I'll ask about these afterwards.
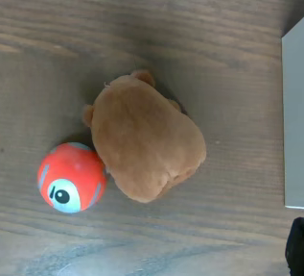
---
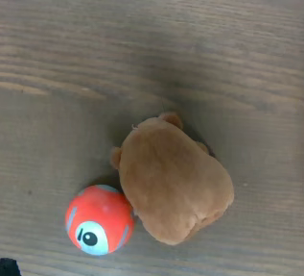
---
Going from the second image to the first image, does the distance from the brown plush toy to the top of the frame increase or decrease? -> Decrease
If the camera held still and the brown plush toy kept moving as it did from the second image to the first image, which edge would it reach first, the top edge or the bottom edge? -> The top edge
